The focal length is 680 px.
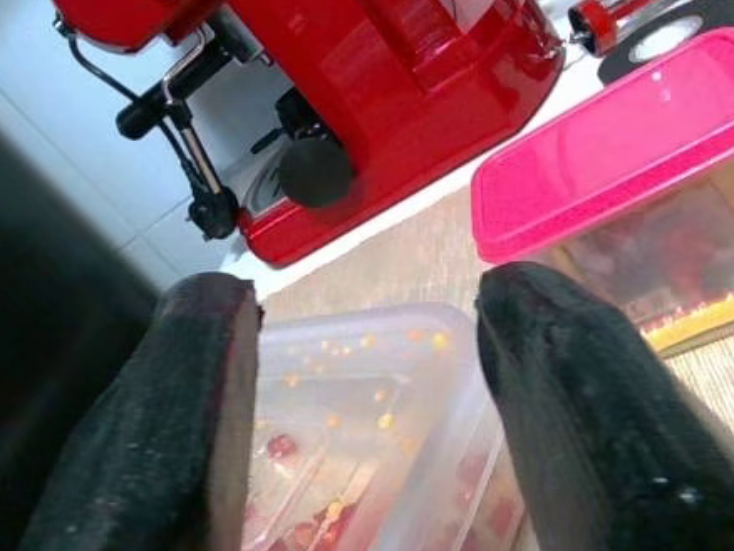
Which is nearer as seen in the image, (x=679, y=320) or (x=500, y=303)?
(x=500, y=303)

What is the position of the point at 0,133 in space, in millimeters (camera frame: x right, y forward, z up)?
(-402, 705, 156)

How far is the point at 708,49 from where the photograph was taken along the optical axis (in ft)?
0.681

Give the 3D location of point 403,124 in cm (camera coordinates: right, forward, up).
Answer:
(2.3, 43.3, 9.8)

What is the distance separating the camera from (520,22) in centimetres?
44.0

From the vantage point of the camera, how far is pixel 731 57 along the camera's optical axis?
7.72 inches

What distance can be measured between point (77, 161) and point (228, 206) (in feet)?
0.968

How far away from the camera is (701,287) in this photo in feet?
0.676

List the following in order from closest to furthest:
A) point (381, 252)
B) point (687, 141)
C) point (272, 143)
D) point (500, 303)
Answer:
1. point (500, 303)
2. point (687, 141)
3. point (381, 252)
4. point (272, 143)

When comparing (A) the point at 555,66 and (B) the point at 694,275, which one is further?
(A) the point at 555,66

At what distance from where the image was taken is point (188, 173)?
1.898 feet

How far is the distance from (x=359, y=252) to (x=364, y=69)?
0.379 feet

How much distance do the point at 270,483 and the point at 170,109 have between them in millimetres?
317

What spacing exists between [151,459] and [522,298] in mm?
49

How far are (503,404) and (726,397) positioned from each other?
11.8 cm

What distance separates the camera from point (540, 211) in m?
0.201

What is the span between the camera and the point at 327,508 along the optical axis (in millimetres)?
235

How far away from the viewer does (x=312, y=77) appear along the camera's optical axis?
42.8cm

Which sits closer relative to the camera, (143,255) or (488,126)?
(488,126)

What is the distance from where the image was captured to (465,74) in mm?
413

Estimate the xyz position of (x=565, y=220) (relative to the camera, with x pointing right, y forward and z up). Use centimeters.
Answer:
(5.6, 19.4, 1.6)

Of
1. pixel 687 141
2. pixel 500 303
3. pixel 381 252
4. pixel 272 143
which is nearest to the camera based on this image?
pixel 500 303

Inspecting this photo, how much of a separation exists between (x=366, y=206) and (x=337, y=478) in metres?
0.250
